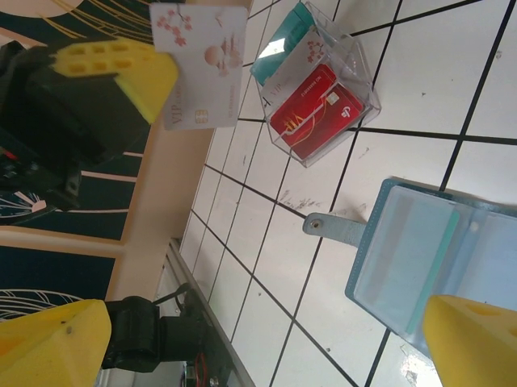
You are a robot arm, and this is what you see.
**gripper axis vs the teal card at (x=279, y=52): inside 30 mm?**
nope

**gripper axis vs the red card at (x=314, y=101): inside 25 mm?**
nope

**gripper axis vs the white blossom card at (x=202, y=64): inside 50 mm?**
nope

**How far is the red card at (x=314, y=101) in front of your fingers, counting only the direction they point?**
around 24.5 cm

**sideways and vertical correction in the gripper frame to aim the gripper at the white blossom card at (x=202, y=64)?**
left by 3.8 cm; up by 5.8 cm

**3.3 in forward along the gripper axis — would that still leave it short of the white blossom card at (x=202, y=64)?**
yep

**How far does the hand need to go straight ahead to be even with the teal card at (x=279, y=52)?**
around 29.6 cm

